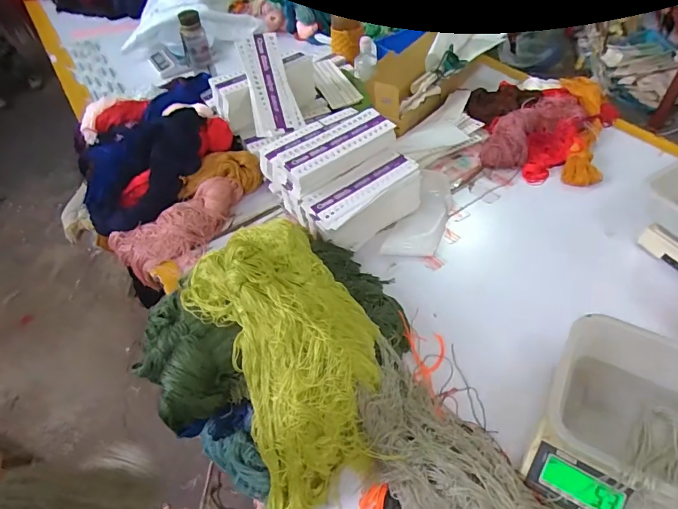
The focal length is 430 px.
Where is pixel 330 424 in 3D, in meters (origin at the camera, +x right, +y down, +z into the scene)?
(-0.012, 0.232, 0.590)

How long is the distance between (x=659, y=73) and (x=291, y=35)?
6.000 ft

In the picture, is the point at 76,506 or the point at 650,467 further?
the point at 650,467

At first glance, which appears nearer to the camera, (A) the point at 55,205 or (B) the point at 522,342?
(B) the point at 522,342

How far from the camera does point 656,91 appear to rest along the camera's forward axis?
217.1cm

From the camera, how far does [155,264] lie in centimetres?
89.1

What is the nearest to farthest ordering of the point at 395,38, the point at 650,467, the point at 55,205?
1. the point at 650,467
2. the point at 395,38
3. the point at 55,205

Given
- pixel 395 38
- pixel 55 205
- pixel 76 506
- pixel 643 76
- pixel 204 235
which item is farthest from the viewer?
pixel 643 76

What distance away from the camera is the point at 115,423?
4.380ft

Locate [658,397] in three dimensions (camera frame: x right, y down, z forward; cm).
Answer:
(44.2, 19.8, 60.8)

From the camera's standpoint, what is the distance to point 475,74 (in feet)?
4.412

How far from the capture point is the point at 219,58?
1.492 meters

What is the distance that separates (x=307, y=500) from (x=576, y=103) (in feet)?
3.584

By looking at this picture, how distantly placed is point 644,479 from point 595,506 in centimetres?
10.3

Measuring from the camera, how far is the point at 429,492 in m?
0.591

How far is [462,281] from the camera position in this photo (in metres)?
0.848

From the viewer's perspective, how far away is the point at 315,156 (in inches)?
34.09

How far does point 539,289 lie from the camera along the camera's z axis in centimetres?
81.7

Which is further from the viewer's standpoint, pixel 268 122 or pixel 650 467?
pixel 268 122

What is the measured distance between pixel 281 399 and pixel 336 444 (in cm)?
9.8

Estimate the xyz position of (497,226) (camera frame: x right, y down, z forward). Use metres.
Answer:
(0.337, -0.059, 0.933)

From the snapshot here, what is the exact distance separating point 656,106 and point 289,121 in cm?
207.8

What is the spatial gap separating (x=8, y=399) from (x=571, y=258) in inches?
65.23
